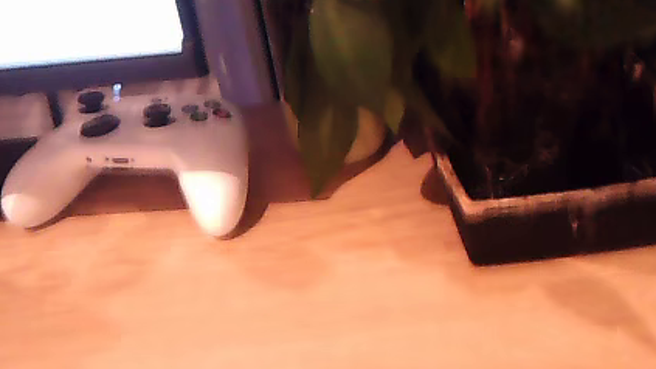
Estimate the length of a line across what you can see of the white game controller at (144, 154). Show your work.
Real span: about 14.2 cm
Endpoints: (30, 149), (249, 159)
Span in the image = sqrt((249 - 30)^2 + (159 - 149)^2) = 219 px
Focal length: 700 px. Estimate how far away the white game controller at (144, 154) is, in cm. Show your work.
Distance from the camera = focal length * real span / span in the image = 700 * 14.2 / 219 = 45.4 cm
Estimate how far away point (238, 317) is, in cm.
35.8
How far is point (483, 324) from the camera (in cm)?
32.8
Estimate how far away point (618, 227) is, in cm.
34.3
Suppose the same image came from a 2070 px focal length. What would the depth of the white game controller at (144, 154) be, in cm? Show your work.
Distance from the camera = focal length * real span / span in the image = 2070 * 14.2 / 219 = 134.2 cm
